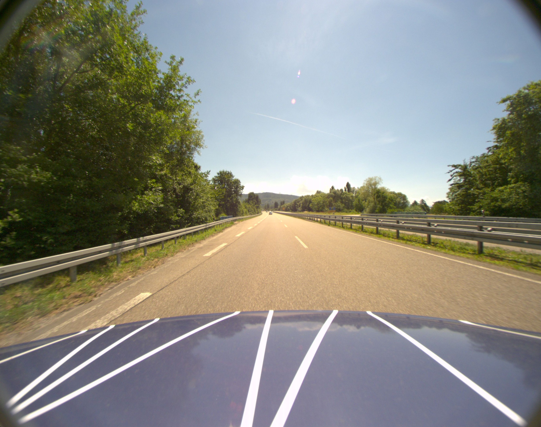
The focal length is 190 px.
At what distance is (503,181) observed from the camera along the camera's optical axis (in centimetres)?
2072

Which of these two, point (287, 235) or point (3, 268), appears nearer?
point (3, 268)

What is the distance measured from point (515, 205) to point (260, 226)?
23949mm

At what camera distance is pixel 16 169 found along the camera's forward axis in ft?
18.0

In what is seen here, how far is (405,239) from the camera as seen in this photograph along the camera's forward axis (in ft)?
31.3

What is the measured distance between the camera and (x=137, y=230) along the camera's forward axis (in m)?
9.13

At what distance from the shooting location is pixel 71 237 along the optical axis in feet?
19.4

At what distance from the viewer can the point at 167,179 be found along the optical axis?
39.2 feet

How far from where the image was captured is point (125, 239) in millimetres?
8580

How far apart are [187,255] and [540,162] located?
88.6 feet

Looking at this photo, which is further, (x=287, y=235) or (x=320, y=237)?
(x=287, y=235)

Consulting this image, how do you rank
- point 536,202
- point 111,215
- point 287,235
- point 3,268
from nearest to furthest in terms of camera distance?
point 3,268 → point 111,215 → point 287,235 → point 536,202

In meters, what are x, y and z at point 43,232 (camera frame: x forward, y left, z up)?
(5.96, 7.17, -0.54)

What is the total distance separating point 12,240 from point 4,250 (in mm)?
1364

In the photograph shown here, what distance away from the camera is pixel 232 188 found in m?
44.9

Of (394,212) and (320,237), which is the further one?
(394,212)

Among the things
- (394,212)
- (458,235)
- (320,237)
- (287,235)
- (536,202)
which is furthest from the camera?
(394,212)

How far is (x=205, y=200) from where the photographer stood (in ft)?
51.6

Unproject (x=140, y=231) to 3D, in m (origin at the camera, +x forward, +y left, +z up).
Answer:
(9.98, 6.89, -0.82)

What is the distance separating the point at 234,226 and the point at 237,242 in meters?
15.3

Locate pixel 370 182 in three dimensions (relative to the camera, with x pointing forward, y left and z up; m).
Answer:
(49.97, -25.98, 8.62)

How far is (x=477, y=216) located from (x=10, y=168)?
30698 mm

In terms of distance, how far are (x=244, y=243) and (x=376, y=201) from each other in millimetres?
51523
